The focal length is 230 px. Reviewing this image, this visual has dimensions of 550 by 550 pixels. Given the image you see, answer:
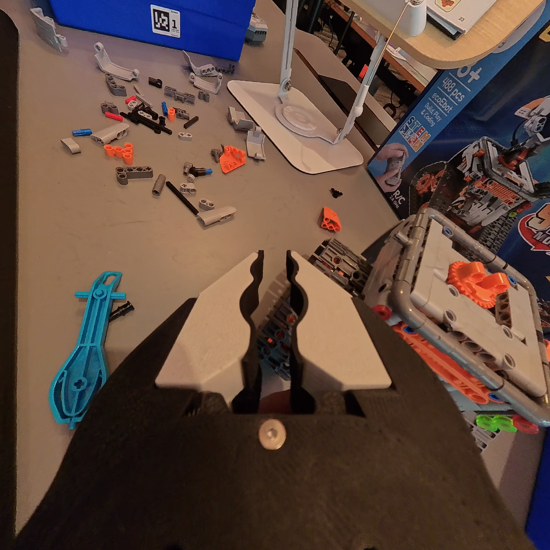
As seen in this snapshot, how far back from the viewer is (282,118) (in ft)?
1.216

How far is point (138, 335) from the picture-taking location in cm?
16.2

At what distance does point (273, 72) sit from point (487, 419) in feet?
1.996

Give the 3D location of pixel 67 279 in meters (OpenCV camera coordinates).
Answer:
(-0.148, 0.003, 0.164)

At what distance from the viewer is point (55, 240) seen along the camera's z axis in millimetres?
174

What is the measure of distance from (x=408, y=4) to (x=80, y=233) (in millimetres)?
344

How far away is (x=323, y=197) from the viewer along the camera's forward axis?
31.6 centimetres

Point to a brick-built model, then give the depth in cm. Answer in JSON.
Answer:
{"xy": [464, 312], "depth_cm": 10.9}

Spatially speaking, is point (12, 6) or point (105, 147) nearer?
point (105, 147)

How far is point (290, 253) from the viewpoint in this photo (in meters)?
0.128

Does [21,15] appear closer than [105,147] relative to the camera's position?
No

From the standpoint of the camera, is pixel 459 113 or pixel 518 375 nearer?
pixel 518 375

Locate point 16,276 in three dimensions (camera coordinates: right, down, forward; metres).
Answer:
(-0.173, 0.001, 0.154)

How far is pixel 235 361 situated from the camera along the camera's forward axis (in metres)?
0.069

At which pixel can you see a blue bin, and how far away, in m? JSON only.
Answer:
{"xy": [208, 27], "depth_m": 0.368}

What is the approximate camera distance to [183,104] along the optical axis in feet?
1.028

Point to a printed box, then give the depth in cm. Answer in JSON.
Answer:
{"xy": [476, 149], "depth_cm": 26.3}

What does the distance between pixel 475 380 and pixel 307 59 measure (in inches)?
29.77

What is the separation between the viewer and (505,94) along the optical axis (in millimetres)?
239

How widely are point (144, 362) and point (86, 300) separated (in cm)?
13.3
